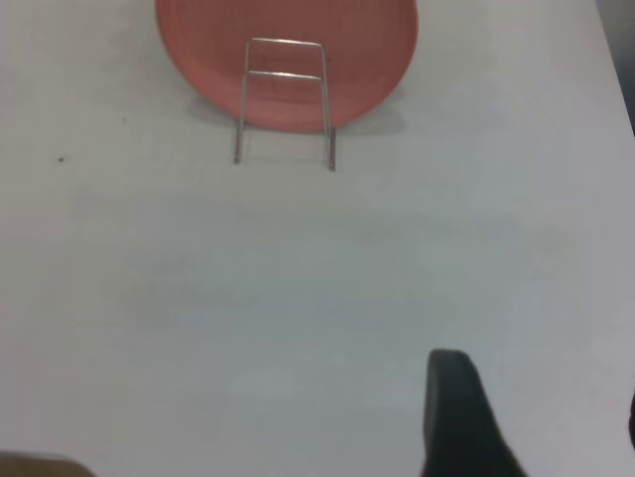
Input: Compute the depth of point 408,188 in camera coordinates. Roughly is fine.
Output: about 52 cm
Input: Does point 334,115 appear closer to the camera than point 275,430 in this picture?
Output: no
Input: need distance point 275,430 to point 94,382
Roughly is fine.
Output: about 13 cm
